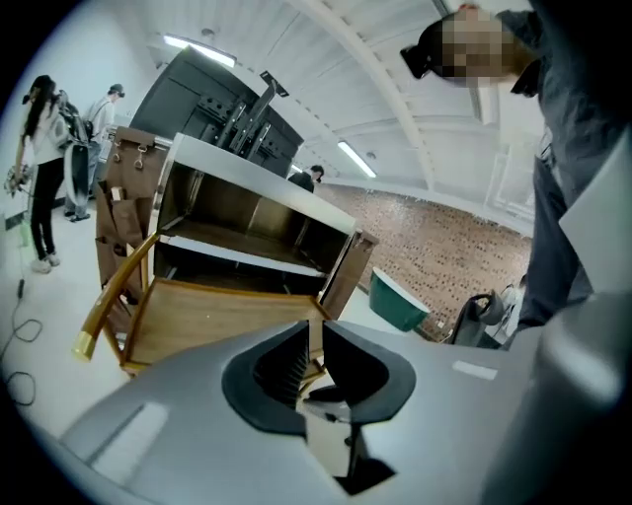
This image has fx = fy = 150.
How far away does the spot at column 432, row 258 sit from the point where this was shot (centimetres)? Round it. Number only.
258
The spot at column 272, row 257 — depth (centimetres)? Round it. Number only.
62
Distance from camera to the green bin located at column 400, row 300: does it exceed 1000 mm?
yes
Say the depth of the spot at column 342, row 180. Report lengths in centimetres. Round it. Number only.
475
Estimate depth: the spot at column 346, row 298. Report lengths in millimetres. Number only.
946
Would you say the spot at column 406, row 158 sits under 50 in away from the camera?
no
